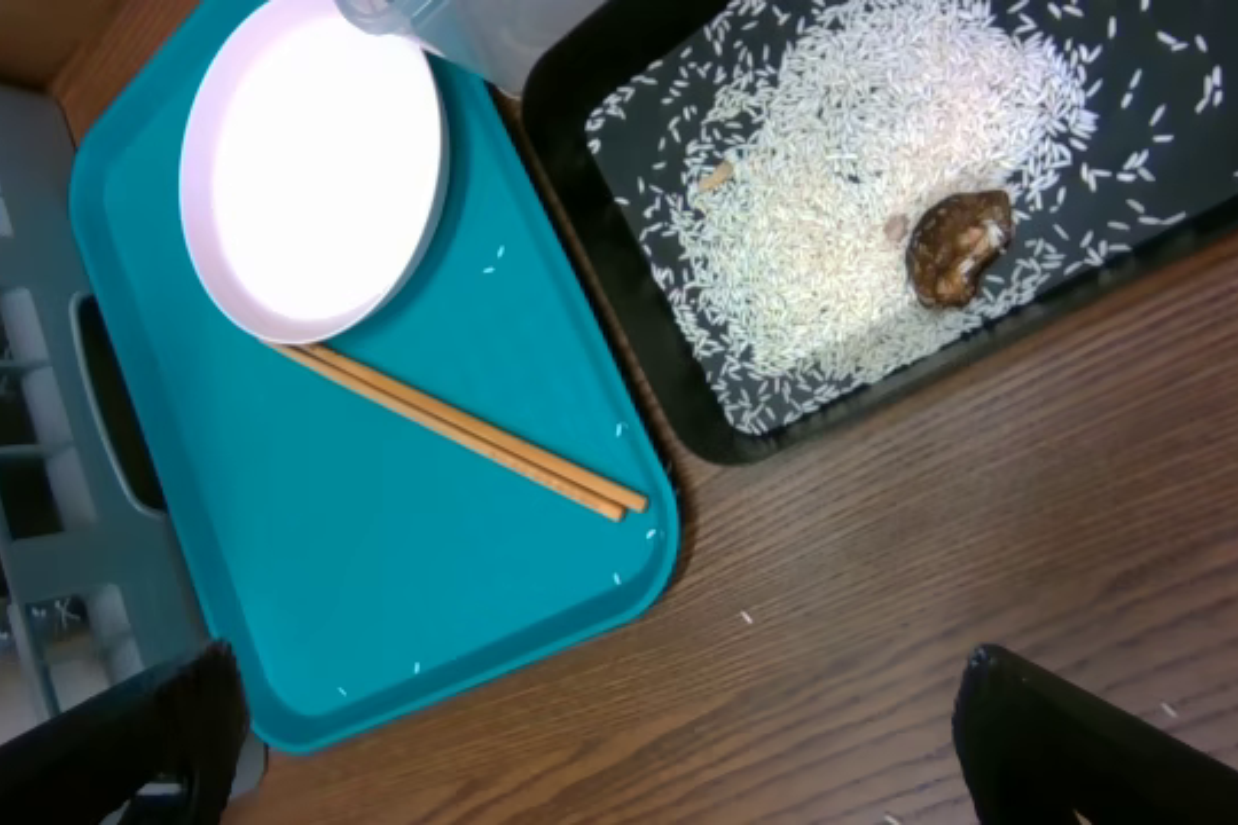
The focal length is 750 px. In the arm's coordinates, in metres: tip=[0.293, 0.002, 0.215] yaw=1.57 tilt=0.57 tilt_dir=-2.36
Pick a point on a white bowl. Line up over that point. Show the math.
White bowl: at (315, 159)
Spot straight below the gripper: (828, 481)
Offset right in the picture ≈ -0.272 m
Offset up in the picture ≈ 0.160 m
Picture right, in the arm's axes = (cos(yaw), sin(yaw)) = (cos(1.57), sin(1.57)) = (0.001, 1.000)
Picture up, in the arm's axes = (-sin(yaw), cos(yaw)) = (-1.000, 0.001)
Move = offset right × picture right + offset up × picture up = -0.272 × (0.001, 1.000) + 0.160 × (-1.000, 0.001) = (-0.160, -0.272) m
Goal = tip + move = (0.293, 0.002) + (-0.160, -0.272) = (0.133, -0.270) m
Length of the move = √((-0.160)² + (-0.272)²) = 0.316 m
Lined up before the move (within 0.02 m)? 0.316 ≥ 0.02, so no
